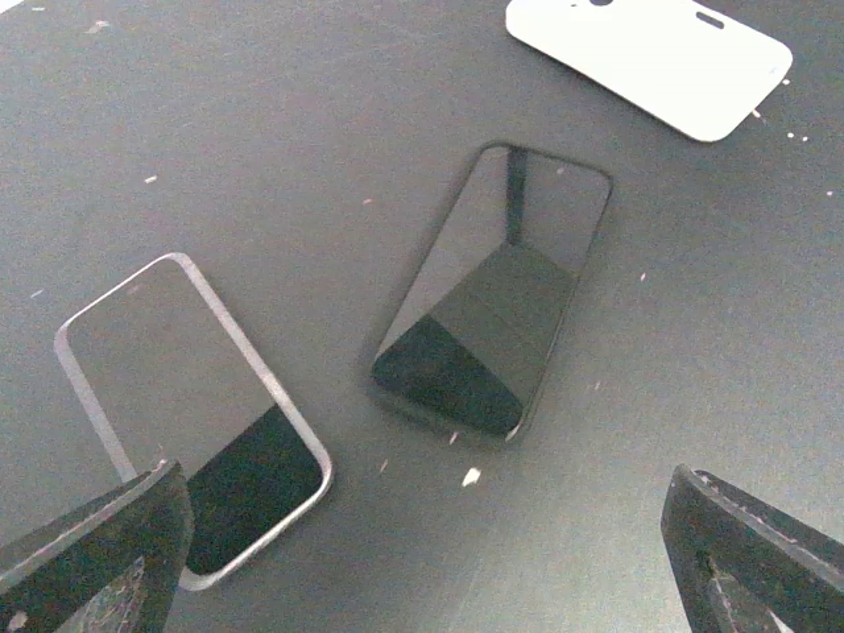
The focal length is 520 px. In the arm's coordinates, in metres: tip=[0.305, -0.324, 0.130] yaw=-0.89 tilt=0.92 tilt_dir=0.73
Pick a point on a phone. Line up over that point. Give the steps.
Phone: pixel (168, 376)
Going straight down, the gripper lands at: (450, 544)
Offset right in the image ~ -0.127 m
Offset up in the image ~ 0.070 m
Image right, in the arm's axes = (cos(yaw), sin(yaw)) = (cos(-0.89), sin(-0.89)) = (0.629, -0.777)
Image up, in the arm's axes = (-sin(yaw), cos(yaw)) = (0.777, 0.629)
Move = offset right * image right + offset up * image up = -0.127 * (0.629, -0.777) + 0.070 * (0.777, 0.629) = (-0.025, 0.143) m
New position = tip + move = (0.305, -0.324) + (-0.025, 0.143) = (0.280, -0.181) m
Length of the move = sqrt((-0.025)**2 + 0.143**2) = 0.145 m
Already lined up (within 0.02 m)? 0.145 >= 0.02, so no
